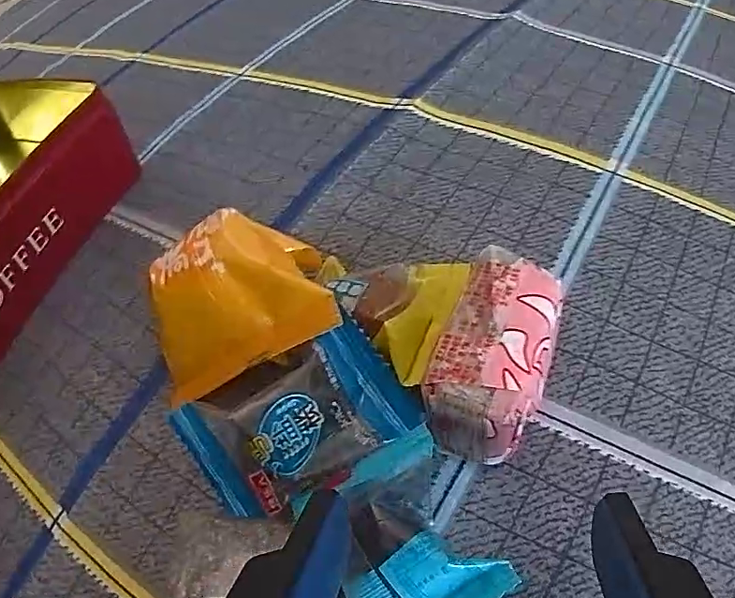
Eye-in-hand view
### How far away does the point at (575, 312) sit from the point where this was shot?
17.7 cm

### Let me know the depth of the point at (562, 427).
15.4 cm

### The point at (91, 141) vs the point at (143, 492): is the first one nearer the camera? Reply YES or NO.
NO

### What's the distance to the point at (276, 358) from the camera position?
15.8 cm

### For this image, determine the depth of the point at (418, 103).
25.6 cm

